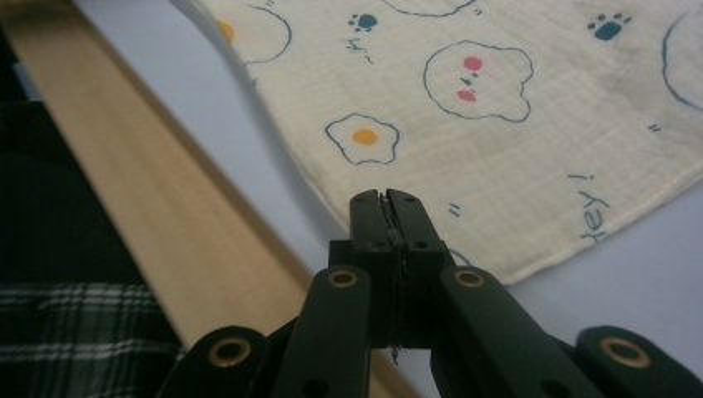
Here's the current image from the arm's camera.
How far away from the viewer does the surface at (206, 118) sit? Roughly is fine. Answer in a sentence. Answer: The camera is separated from the surface at (206, 118) by 20 centimeters.
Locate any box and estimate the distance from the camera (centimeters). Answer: I can't find the box in this picture.
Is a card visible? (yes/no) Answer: No
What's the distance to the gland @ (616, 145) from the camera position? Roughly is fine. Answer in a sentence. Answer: I can't tell, because I don't see any gland.
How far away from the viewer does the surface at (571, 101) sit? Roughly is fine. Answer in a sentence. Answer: From the lens, the surface at (571, 101) is about 20 centimeters away.
